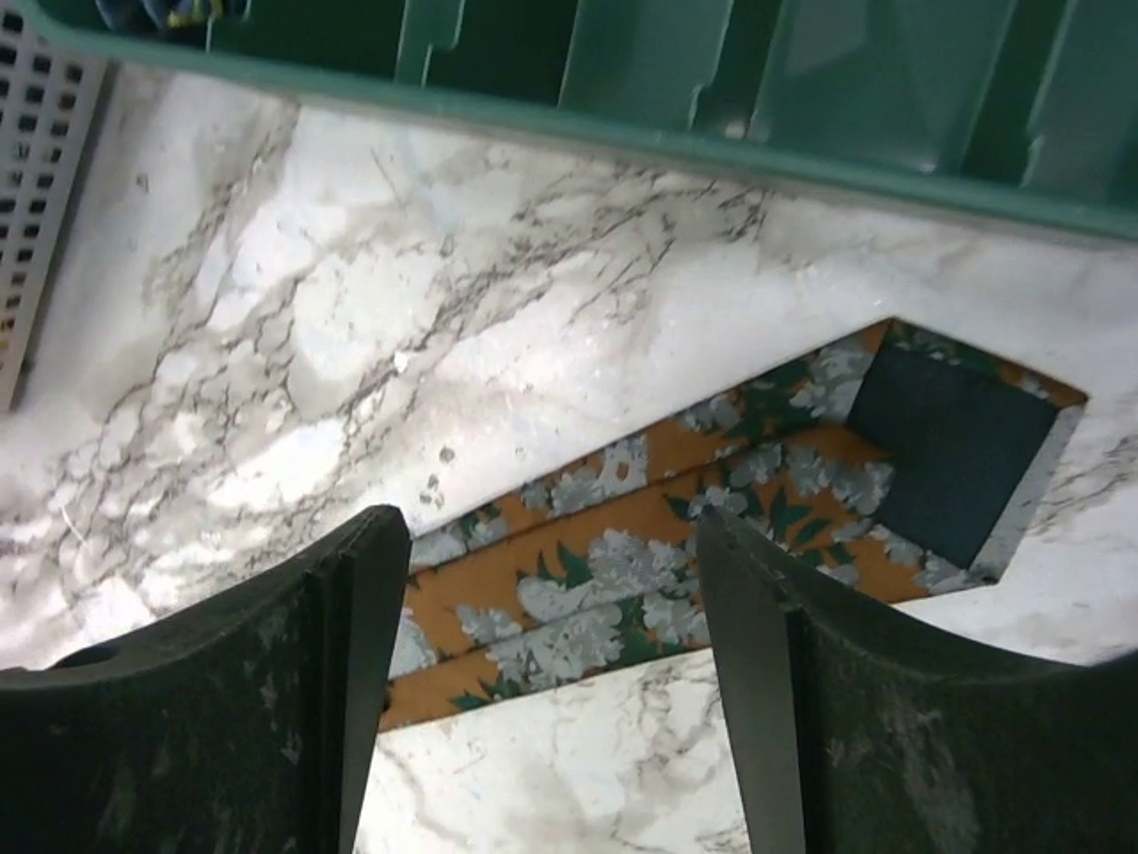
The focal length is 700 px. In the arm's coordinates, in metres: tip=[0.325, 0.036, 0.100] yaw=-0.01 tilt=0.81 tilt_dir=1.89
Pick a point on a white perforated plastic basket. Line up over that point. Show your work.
White perforated plastic basket: pixel (48, 88)
Spot straight below the gripper: (640, 463)
Gap right in the image ≈ -0.213 m
Gap up in the image ≈ 0.135 m
Image right, in the arm's axes = (cos(yaw), sin(yaw)) = (cos(-0.01), sin(-0.01)) = (1.000, -0.010)
Image up, in the arm's axes = (-sin(yaw), cos(yaw)) = (0.010, 1.000)
Move = gap right × image right + gap up × image up = -0.213 × (1.000, -0.010) + 0.135 × (0.010, 1.000) = (-0.212, 0.137) m
Goal = tip + move = (0.325, 0.036) + (-0.212, 0.137) = (0.113, 0.173) m
Distance to move = √((-0.212)² + 0.137²) = 0.252 m
Already lined up (within 0.02 m)? 0.252 ≥ 0.02, so no
